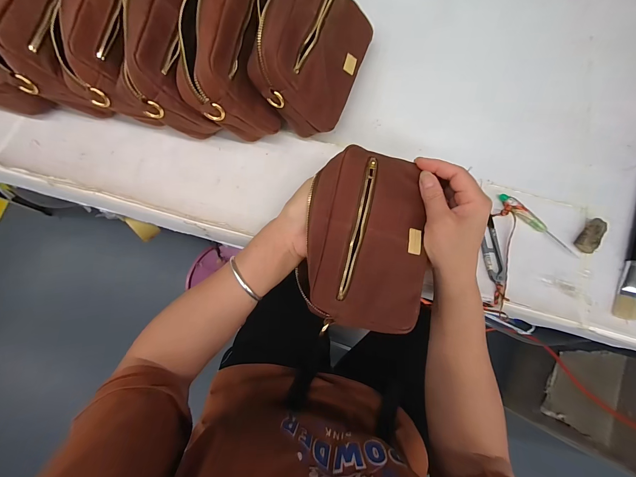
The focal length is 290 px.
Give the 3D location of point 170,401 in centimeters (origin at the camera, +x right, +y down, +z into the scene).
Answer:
(-14.1, 15.6, 27.1)

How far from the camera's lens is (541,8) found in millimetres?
490

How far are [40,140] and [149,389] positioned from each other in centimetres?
37.5

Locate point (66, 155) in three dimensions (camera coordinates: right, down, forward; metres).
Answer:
(-0.337, -0.111, 0.381)

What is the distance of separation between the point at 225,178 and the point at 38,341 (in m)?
1.76

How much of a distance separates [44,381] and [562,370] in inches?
87.53

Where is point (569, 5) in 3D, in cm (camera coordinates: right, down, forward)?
(43.1, -39.9, 48.8)

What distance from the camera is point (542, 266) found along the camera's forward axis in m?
0.36

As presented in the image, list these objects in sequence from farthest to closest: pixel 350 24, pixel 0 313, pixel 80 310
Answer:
pixel 80 310, pixel 0 313, pixel 350 24

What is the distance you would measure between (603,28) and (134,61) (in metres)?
0.70

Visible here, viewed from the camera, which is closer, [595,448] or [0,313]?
[595,448]

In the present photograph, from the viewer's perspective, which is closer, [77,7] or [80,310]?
[77,7]

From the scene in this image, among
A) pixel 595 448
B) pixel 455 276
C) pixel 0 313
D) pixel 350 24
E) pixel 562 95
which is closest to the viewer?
pixel 455 276

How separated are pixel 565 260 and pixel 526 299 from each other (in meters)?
0.07

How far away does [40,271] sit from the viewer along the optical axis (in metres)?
1.35

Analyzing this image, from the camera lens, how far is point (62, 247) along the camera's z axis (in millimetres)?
1372

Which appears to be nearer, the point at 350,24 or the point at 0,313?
the point at 350,24

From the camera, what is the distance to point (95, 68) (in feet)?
1.01

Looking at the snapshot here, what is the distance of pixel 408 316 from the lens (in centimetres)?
29.1

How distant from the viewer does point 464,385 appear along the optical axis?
0.31 meters

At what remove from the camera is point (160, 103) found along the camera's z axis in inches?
12.42

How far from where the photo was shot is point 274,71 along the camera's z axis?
295mm

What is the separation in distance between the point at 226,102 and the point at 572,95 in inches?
20.62
